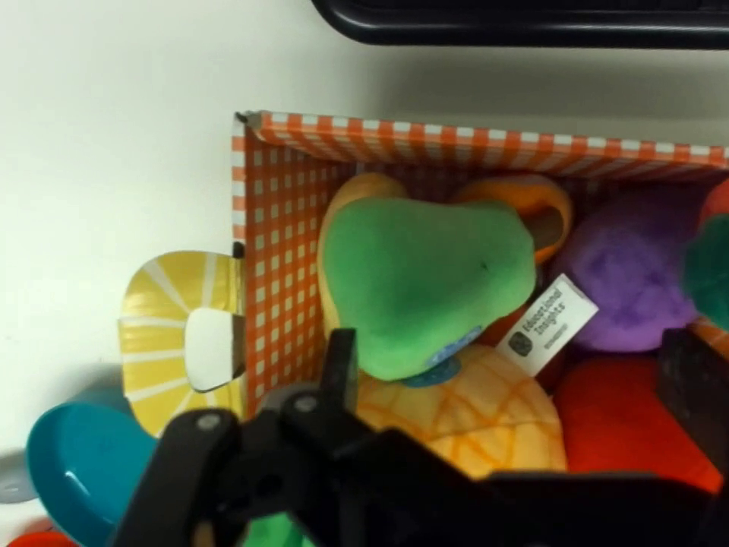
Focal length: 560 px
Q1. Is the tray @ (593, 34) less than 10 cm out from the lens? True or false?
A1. False.

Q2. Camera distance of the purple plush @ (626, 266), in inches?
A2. About 8.5 in from the camera.

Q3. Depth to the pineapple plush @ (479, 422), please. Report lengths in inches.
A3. Looks like 7.6 in.

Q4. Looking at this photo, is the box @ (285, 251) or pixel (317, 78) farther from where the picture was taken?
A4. Pixel (317, 78) lies farther out.

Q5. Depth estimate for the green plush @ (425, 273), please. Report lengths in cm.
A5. 18.6 cm, roughly.

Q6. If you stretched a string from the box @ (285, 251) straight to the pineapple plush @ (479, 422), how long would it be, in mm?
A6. 108 mm or so.

